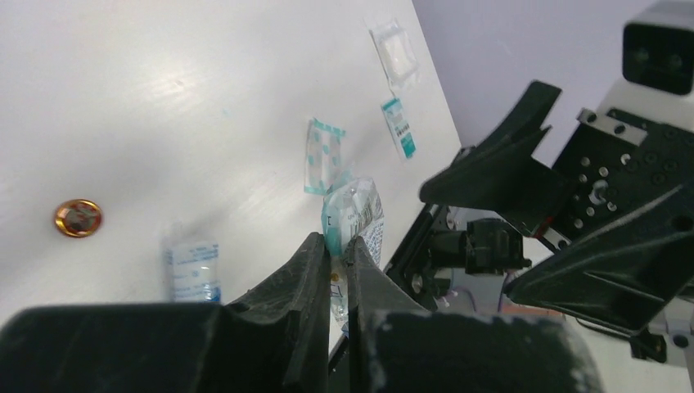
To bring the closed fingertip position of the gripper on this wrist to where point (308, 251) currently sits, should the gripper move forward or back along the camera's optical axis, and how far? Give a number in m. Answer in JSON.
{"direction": "back", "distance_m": 0.031}

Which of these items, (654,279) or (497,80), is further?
(497,80)

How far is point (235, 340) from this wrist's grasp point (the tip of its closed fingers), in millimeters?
114

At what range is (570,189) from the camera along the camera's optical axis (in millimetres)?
235

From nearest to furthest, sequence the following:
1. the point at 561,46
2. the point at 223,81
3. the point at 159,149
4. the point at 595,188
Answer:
1. the point at 595,188
2. the point at 159,149
3. the point at 223,81
4. the point at 561,46

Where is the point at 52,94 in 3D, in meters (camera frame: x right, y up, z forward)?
(-0.198, 0.070, 0.232)

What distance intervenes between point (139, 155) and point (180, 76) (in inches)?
3.08

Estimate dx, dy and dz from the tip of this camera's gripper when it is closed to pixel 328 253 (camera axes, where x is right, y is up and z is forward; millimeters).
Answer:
(-3, -2, -25)

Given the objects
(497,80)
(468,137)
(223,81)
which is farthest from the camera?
(468,137)

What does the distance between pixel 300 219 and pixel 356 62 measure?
0.244 metres

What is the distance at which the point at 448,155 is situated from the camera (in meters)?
0.702

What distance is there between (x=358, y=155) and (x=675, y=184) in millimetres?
339

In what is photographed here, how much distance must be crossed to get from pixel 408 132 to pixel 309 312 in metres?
0.541

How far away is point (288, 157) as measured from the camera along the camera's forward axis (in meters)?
0.385

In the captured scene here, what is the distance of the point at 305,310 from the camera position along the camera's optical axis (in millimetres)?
75

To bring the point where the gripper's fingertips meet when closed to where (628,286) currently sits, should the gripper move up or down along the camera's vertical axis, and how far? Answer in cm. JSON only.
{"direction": "down", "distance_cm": 2.8}

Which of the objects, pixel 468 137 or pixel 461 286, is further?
pixel 468 137

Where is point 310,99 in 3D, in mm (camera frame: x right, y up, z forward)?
(-49, 119, 418)

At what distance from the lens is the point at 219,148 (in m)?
0.323

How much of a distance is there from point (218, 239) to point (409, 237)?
1.068ft

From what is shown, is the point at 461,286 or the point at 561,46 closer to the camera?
the point at 561,46

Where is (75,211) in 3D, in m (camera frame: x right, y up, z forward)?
(-0.182, -0.007, 0.231)

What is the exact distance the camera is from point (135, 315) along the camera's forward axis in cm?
3.3

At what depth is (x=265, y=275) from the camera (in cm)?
34.8

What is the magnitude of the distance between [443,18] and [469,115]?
0.647 ft

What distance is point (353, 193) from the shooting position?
141mm

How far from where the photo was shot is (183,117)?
299 mm
